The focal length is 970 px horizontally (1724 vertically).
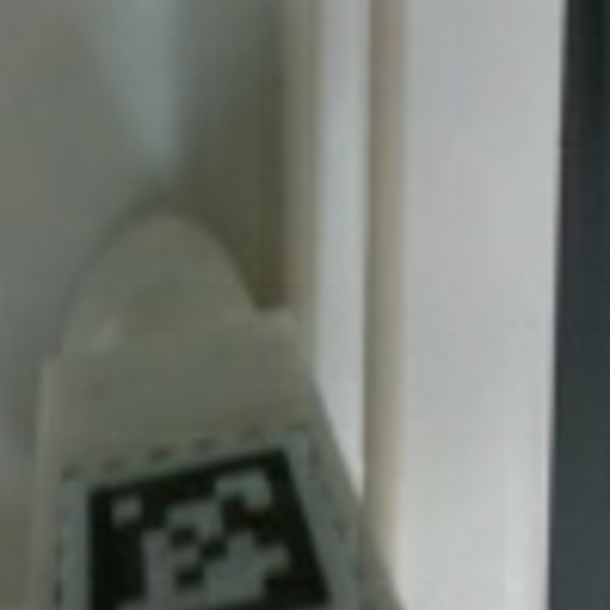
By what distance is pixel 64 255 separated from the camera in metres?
0.144

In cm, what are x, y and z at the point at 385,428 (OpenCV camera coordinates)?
(1.0, 0.9, 12.8)

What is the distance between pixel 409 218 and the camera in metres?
0.125

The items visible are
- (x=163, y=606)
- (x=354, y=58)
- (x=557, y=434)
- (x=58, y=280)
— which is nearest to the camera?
(x=163, y=606)

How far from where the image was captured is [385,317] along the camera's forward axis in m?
0.126

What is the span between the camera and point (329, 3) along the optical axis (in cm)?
11.8

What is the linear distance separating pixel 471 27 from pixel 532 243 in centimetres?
1.8

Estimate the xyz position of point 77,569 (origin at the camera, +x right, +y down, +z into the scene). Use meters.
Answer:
(-0.020, 0.013, 0.086)

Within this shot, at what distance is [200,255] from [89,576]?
2.26 inches

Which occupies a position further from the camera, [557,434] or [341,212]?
[557,434]

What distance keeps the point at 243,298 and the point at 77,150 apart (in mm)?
28

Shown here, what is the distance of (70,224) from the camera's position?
143 millimetres

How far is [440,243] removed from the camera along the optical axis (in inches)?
4.96

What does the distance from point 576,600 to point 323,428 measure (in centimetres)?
8.7

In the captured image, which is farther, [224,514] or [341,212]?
[341,212]

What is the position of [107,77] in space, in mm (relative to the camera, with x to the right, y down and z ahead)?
(-29, -19, 141)

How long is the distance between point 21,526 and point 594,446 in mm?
94

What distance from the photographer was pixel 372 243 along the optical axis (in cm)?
12.5

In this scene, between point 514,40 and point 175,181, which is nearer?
point 514,40

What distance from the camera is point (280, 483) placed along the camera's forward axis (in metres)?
0.094

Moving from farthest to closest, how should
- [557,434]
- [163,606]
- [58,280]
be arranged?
[557,434] → [58,280] → [163,606]

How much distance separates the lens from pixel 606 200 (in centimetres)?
16.3

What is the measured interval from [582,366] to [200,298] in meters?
0.069
